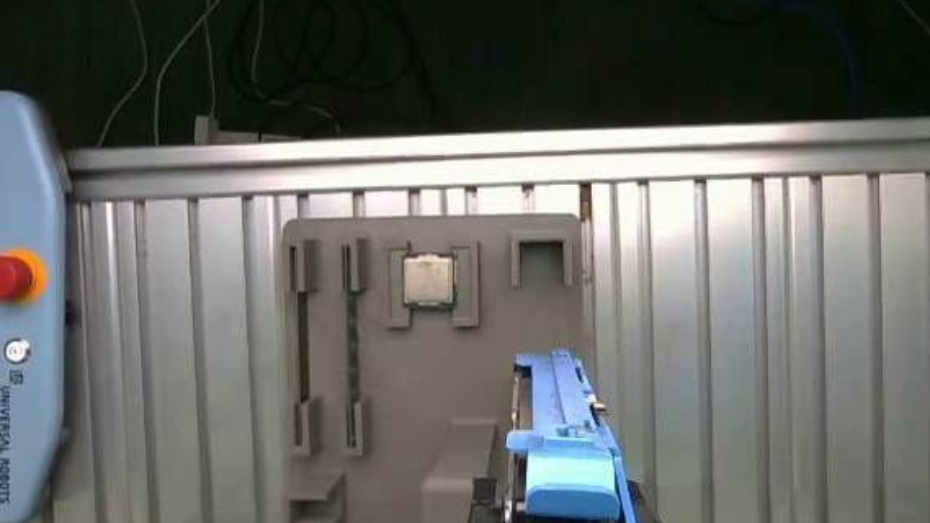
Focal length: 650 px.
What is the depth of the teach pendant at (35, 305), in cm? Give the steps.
Actual span ≈ 27.8 cm
Edge pixels: (35, 102), (35, 512)
Apparent span = 512 - 102 = 410 px
Depth = focal length * actual span / apparent span = 650 * 27.8 / 410 = 44.1 cm
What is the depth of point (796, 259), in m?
0.447
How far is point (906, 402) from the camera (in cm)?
44.7
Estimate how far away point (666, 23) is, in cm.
125.2
